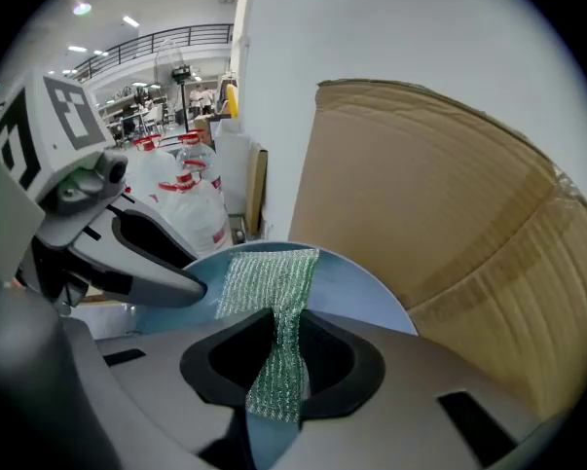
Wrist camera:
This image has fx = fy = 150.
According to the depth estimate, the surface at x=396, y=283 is 12.6 centimeters from the camera.
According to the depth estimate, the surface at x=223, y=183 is 77.1 centimeters from the camera.
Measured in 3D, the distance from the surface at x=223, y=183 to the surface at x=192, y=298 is 82.3 centimeters.
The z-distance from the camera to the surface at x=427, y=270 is 9.8 centimeters.
